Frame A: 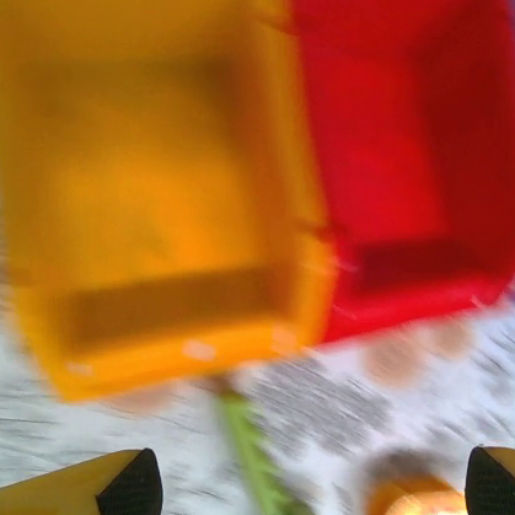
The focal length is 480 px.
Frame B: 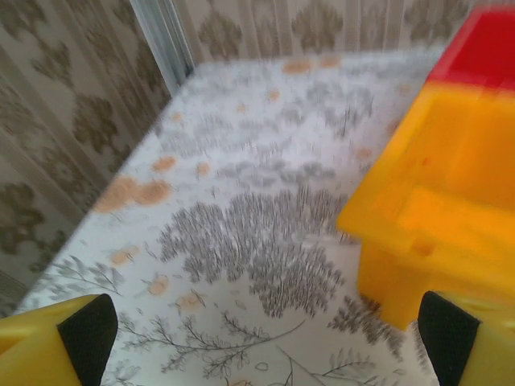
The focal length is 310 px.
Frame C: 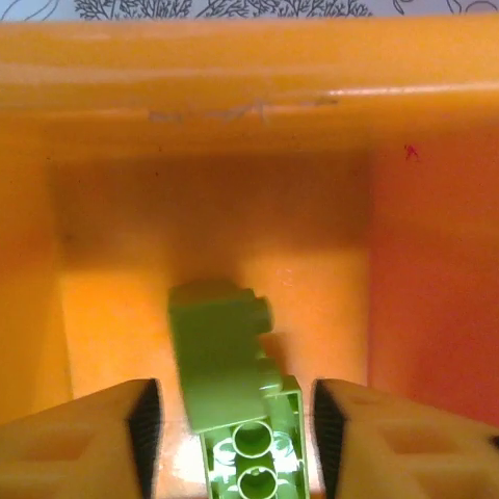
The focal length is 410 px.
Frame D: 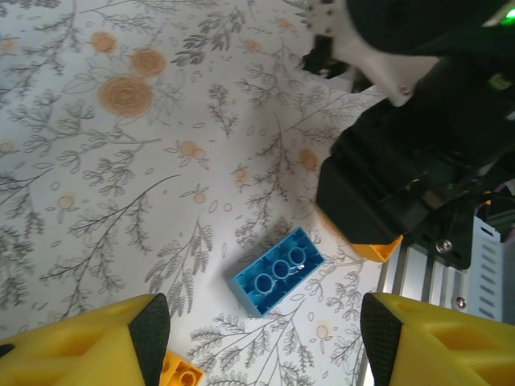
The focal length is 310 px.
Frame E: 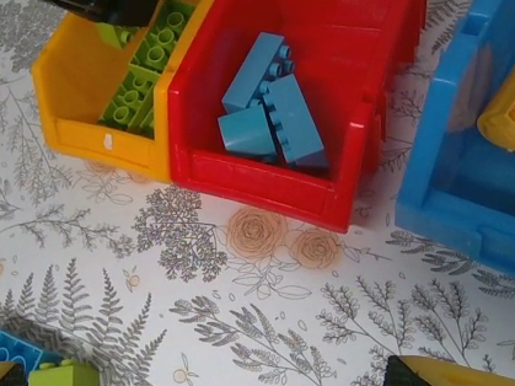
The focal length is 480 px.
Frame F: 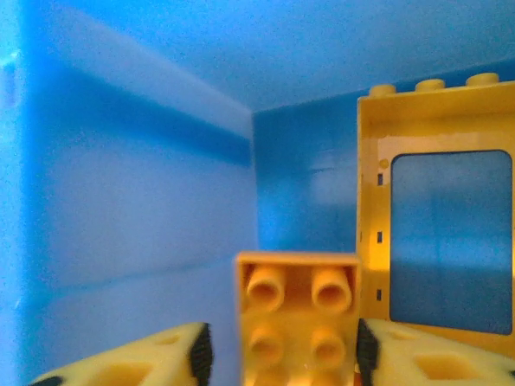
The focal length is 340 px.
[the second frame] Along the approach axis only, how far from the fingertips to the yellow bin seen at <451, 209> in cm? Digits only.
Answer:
12.0
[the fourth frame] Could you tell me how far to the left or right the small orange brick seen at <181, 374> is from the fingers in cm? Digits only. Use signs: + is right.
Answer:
-4.7
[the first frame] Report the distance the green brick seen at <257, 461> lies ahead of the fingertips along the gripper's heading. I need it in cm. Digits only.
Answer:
10.9
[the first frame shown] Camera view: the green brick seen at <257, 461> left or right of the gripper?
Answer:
left
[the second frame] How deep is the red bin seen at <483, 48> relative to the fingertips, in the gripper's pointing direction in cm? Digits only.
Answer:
19.5
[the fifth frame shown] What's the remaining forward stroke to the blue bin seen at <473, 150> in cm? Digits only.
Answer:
20.2
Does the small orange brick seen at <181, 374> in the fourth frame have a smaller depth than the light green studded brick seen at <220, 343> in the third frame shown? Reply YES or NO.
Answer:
NO
